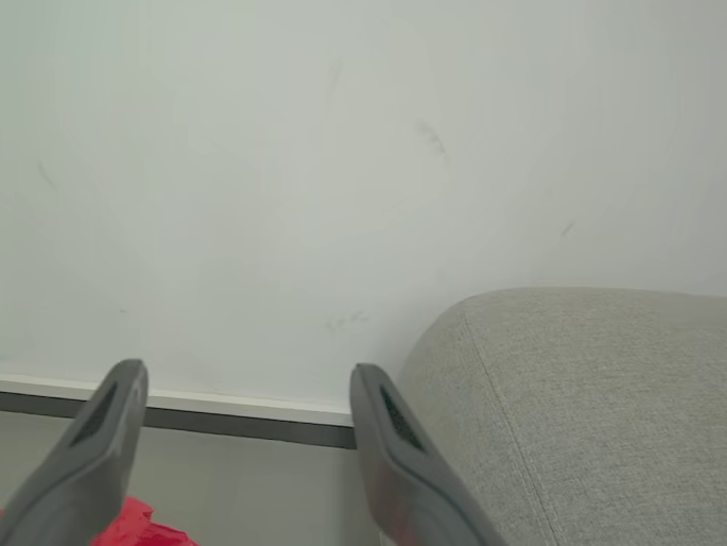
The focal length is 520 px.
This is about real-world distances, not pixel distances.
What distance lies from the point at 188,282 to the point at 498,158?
374mm

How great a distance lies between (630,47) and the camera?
0.552 m

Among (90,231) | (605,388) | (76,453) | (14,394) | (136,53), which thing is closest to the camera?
(76,453)

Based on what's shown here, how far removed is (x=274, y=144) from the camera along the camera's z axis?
56.4 cm

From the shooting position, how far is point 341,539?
60.5 cm

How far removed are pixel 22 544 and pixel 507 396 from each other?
341 millimetres

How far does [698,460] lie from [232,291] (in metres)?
0.486

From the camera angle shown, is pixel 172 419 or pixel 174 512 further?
pixel 172 419

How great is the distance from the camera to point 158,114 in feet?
1.775

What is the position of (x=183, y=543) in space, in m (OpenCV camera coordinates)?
(-0.142, 0.217, 0.373)

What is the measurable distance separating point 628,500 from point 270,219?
1.446 feet

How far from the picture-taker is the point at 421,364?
475 mm

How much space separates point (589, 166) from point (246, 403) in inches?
19.48

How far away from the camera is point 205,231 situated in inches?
23.52

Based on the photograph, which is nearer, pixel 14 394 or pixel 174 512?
pixel 174 512

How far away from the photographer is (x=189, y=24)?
1.675ft

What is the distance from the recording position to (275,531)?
1.958ft

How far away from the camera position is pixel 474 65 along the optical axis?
21.61 inches

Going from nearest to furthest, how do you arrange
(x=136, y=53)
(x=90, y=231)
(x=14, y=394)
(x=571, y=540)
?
(x=571, y=540) < (x=136, y=53) < (x=90, y=231) < (x=14, y=394)

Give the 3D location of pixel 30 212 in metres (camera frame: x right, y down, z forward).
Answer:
(-0.400, -0.078, 0.571)

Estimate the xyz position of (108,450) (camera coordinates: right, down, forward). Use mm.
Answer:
(-41, 29, 76)

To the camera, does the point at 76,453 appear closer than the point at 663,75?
Yes

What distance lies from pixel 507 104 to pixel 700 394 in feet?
1.092
